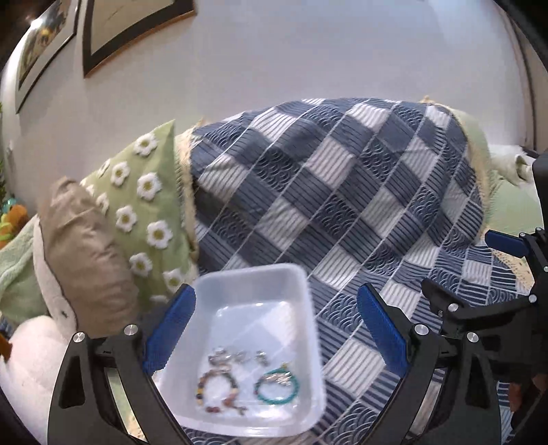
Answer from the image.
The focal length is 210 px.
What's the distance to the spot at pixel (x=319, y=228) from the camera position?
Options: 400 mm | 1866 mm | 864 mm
400 mm
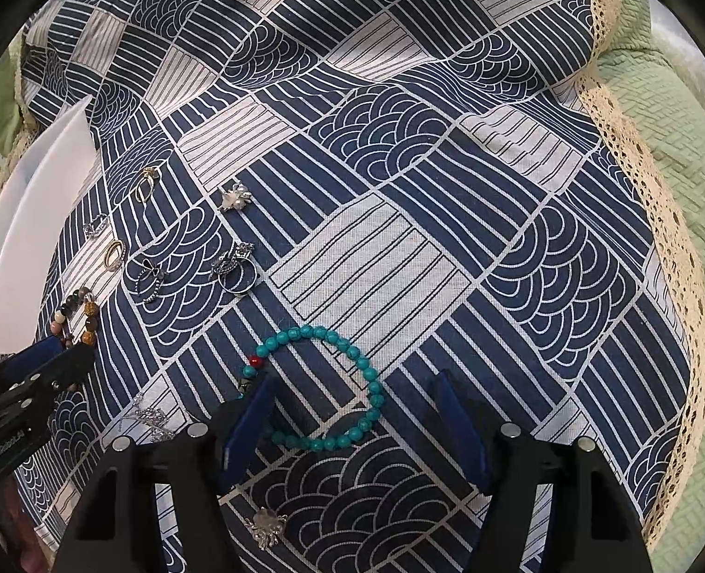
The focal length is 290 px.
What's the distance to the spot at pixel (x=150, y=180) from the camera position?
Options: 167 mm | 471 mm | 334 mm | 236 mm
167 mm
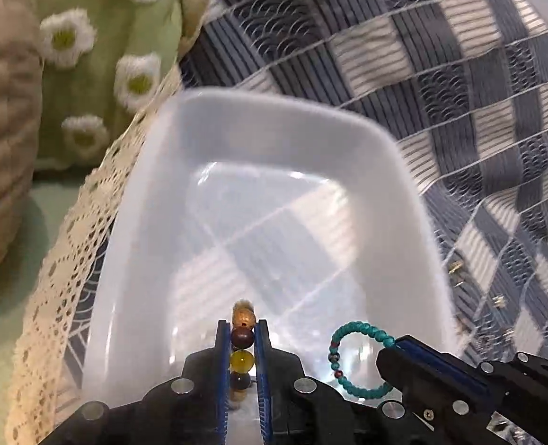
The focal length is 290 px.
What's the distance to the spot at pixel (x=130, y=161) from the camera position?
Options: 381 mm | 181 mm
181 mm
